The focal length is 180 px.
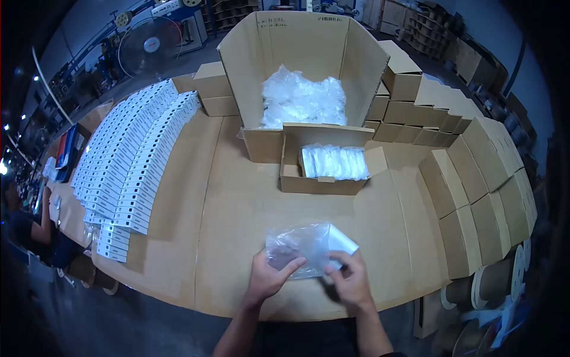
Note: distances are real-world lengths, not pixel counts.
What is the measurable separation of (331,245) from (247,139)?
0.326 m

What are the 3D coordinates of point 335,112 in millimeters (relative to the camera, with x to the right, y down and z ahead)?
(175, -211, 543)

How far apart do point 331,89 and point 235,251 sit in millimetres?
584

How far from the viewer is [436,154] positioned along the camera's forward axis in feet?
1.450

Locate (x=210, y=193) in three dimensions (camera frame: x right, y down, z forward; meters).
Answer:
(-0.211, 0.044, 0.520)

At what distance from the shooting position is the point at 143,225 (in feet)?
1.459

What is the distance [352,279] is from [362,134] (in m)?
0.332

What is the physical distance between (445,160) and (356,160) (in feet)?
1.217

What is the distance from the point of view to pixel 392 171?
53.5 cm

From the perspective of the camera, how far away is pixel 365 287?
0.275 m

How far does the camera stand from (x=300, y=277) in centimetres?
33.0

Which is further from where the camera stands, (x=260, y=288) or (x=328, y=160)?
(x=328, y=160)

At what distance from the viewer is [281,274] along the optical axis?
0.972 ft

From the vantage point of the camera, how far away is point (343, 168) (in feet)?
1.406

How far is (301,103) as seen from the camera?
0.584 meters

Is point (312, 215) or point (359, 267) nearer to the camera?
point (359, 267)

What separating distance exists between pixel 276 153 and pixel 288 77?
271 millimetres

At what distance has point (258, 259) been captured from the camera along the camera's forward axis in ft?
1.017

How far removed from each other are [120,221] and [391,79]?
2.850 feet

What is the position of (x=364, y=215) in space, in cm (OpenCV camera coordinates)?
(23.6, 10.3, 46.9)
